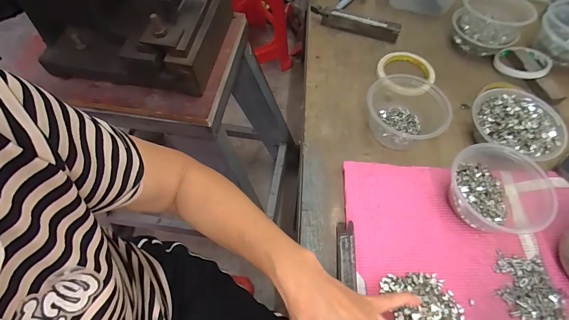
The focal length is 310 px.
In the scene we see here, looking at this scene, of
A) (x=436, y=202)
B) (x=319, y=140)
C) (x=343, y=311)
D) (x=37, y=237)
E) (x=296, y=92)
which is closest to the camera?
(x=37, y=237)

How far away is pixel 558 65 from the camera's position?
53.1cm

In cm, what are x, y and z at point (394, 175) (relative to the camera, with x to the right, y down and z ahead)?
(15.6, 2.2, 43.1)

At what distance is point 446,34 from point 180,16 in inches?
19.42

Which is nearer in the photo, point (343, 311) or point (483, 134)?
point (343, 311)

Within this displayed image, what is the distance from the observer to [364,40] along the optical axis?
58.2cm

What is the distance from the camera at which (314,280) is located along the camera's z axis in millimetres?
293

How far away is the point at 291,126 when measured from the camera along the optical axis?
1.359 meters

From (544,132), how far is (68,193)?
542 mm

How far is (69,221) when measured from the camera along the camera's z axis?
23.7 cm

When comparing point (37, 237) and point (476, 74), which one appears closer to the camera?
point (37, 237)

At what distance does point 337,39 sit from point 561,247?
45.9cm

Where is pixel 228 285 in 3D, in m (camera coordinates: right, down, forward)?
(-0.104, 0.231, 0.571)

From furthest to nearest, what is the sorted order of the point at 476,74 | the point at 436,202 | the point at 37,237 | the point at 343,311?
1. the point at 476,74
2. the point at 436,202
3. the point at 343,311
4. the point at 37,237

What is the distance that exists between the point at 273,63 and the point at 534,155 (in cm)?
120.4

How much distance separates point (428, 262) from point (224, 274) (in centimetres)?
36.3

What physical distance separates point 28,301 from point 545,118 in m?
0.603

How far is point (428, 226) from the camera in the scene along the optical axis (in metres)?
0.394

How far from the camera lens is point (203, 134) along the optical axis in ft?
1.883

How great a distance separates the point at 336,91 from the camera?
519mm

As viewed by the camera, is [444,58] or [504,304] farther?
[444,58]

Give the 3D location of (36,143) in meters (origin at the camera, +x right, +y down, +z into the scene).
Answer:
(-0.162, -0.011, 0.203)

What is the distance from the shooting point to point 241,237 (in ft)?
1.045
